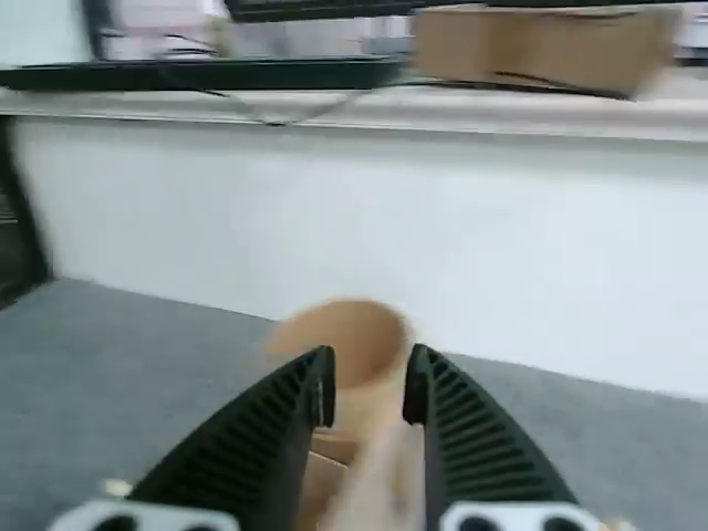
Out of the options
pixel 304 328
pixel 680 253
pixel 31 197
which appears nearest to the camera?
pixel 304 328

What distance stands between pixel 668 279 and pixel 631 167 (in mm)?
99

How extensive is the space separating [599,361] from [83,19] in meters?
0.736

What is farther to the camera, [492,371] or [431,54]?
[492,371]

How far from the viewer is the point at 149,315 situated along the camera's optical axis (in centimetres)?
60.5

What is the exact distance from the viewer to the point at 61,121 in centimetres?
58.0

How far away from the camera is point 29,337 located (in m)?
0.579

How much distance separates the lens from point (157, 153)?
546mm

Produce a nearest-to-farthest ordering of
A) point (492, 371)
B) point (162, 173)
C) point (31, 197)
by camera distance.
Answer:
point (492, 371), point (162, 173), point (31, 197)

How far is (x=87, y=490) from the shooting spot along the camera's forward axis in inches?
15.34

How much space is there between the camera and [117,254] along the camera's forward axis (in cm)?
64.5

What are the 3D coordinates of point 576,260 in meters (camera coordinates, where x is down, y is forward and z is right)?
(-0.005, 0.424, 0.177)

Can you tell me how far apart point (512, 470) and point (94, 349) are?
0.572 metres

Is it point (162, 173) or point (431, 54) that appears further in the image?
point (162, 173)

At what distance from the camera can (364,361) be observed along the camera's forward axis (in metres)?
0.273

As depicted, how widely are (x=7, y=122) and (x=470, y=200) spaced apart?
56.8cm

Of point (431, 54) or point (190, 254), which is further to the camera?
point (190, 254)

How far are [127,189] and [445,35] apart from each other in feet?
1.333

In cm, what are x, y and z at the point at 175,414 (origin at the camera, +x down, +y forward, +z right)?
(13.6, 45.8, -17.6)

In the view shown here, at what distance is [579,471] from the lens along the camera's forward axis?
384mm

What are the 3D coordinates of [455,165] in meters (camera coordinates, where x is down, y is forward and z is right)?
(-0.086, 0.426, 0.075)

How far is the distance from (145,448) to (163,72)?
33.3 centimetres

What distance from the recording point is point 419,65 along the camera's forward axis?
40.2 cm
